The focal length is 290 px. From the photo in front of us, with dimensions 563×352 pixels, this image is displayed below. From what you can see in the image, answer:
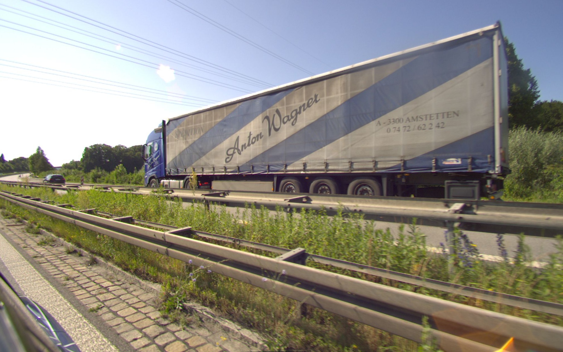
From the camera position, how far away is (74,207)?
730cm

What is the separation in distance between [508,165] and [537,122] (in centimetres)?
91

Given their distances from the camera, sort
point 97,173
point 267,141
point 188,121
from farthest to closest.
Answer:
point 97,173 → point 188,121 → point 267,141

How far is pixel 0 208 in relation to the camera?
14.2 meters

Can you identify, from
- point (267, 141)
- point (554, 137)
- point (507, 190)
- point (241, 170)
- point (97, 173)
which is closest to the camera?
point (554, 137)

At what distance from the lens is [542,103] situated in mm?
5506

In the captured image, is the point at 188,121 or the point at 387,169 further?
the point at 188,121

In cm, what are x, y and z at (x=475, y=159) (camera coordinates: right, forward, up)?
(419, 620, 32)

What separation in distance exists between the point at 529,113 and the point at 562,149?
83 cm

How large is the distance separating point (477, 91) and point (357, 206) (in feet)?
14.9

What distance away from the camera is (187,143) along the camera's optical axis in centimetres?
1421

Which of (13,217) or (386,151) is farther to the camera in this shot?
(13,217)

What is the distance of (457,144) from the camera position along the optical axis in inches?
252

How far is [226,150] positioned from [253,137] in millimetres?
1541

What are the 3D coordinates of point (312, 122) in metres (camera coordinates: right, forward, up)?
(1.09, 8.93, 1.56)

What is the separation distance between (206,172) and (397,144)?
7968 mm

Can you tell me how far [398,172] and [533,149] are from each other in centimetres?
257

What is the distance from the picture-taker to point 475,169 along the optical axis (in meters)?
6.20

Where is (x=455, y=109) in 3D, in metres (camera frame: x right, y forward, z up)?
(3.93, 6.45, 1.41)

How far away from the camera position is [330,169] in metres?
8.45

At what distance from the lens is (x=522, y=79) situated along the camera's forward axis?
225 inches

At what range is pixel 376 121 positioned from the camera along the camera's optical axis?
764 cm

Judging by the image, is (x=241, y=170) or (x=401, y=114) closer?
(x=401, y=114)
